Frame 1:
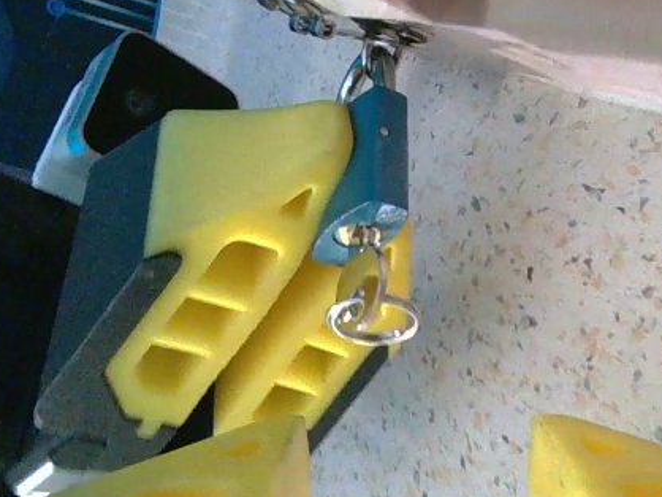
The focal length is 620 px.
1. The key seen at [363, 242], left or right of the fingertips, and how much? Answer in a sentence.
I need to move sideways to line up with the key seen at [363, 242], and the move is 0.9 cm left.
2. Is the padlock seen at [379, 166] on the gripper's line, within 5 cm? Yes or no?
yes
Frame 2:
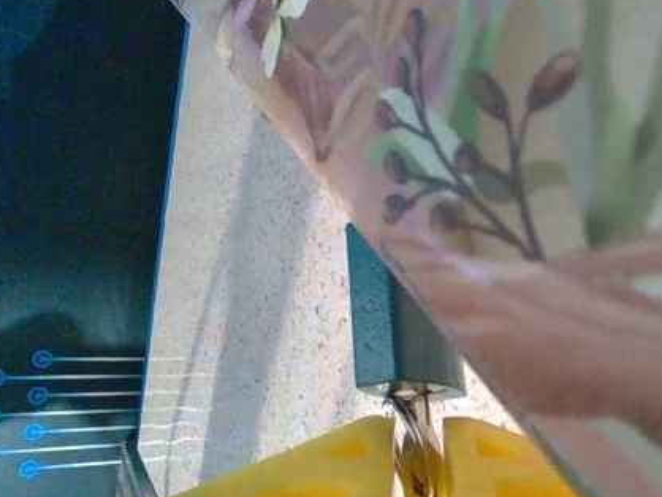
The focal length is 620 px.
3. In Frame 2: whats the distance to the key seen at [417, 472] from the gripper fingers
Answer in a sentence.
The distance separating the key seen at [417, 472] from the fingertips is 0.7 cm.
